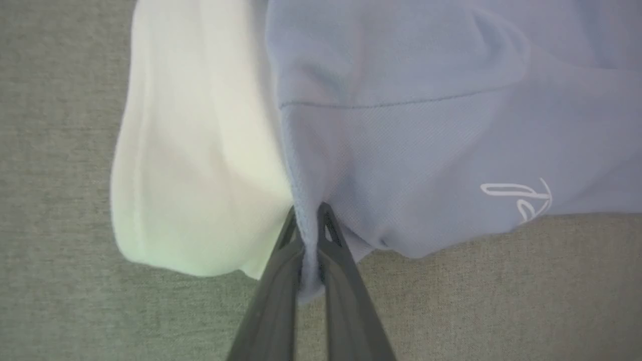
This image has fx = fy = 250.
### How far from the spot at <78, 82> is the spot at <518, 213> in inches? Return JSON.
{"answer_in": 8.8}

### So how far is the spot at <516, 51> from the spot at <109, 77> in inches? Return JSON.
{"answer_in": 8.4}

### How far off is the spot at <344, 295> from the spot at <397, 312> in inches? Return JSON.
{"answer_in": 3.5}

